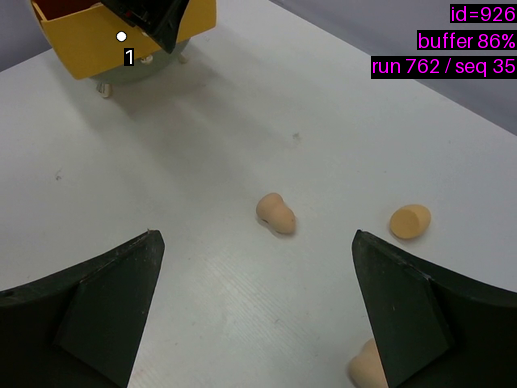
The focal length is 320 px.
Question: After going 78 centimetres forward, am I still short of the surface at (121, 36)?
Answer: No

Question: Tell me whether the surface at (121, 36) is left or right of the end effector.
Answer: Left

